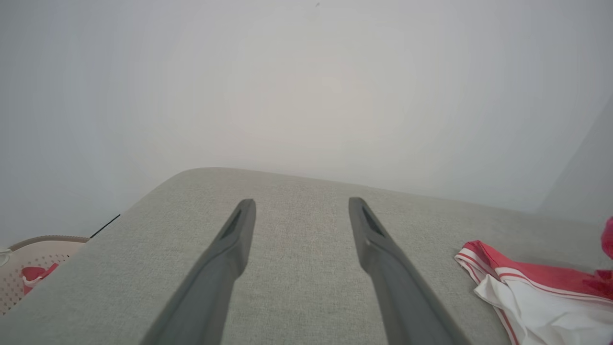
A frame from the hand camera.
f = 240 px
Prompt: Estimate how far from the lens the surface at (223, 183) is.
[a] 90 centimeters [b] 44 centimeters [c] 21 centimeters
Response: b

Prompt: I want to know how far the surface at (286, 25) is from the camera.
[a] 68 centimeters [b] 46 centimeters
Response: b

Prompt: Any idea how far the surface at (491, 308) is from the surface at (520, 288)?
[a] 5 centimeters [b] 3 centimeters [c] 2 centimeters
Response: a

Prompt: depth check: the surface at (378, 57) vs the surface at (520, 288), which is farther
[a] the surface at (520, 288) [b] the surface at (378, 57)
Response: b

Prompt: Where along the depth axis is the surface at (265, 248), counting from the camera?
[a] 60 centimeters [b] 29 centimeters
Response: b

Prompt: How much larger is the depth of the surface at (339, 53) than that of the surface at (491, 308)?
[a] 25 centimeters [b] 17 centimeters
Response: a

